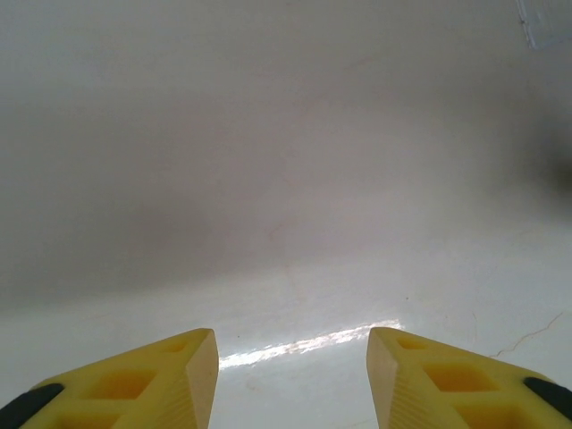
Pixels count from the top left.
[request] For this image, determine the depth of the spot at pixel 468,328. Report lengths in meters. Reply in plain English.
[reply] The camera sees the spot at pixel 468,328 at a depth of 0.213 meters.
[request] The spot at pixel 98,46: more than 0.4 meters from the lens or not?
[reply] nope
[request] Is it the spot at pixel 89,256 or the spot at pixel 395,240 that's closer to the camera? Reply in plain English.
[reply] Weighing the spot at pixel 89,256 against the spot at pixel 395,240 for camera distance, the nearer is the spot at pixel 89,256.
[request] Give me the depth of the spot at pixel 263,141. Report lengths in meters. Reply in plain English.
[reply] Along the camera's viewing axis, the spot at pixel 263,141 is 0.176 meters out.
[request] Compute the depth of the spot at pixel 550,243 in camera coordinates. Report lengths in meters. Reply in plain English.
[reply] The image puts the spot at pixel 550,243 at a depth of 0.234 meters.
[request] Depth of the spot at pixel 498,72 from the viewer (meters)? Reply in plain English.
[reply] The camera is separated from the spot at pixel 498,72 by 0.221 meters.
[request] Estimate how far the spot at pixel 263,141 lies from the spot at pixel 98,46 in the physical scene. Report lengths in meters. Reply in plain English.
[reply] Taking depth into account, the spot at pixel 98,46 and the spot at pixel 263,141 are 0.084 meters apart.
